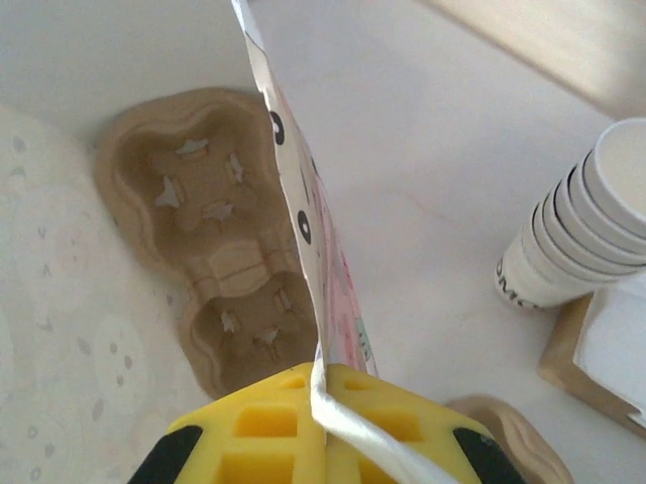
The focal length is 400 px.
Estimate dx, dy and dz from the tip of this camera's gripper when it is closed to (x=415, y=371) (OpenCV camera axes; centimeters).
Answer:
(8.7, 8.7, 27.5)

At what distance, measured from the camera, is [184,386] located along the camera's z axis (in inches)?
9.07

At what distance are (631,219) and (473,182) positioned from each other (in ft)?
0.799

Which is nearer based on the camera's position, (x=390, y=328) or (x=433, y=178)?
(x=390, y=328)

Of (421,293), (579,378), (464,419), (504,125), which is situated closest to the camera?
(464,419)

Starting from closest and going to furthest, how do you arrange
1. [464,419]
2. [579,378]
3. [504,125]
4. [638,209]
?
1. [464,419]
2. [638,209]
3. [579,378]
4. [504,125]

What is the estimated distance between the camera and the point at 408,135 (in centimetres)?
50.0

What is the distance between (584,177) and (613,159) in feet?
0.059

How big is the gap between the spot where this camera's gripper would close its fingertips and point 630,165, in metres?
0.255

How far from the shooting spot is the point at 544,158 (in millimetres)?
483

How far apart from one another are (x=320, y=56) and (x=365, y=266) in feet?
1.082

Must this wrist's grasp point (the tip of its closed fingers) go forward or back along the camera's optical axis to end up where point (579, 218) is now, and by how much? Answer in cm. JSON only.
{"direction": "forward", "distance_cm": 16.9}

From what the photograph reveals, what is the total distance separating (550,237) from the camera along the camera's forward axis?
0.964ft

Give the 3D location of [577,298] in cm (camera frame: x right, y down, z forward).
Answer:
(23.8, 5.3, 36.4)

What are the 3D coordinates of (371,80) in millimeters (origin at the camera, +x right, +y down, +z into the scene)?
(70, -223, 544)

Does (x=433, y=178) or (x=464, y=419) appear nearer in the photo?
(x=464, y=419)

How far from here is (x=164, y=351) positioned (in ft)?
0.729

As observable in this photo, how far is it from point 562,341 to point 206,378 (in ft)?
0.995

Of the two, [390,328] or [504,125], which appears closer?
[390,328]

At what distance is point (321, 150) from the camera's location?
1.603 feet

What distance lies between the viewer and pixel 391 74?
0.550 meters

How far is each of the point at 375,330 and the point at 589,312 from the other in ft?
0.613

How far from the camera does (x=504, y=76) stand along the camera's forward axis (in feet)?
1.800

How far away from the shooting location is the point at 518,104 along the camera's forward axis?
0.524 m

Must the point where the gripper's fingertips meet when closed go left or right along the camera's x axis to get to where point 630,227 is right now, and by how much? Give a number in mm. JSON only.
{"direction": "right", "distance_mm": 184}

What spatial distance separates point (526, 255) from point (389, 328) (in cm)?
14.1

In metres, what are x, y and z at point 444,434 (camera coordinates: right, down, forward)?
(0.020, 0.030, 0.062)
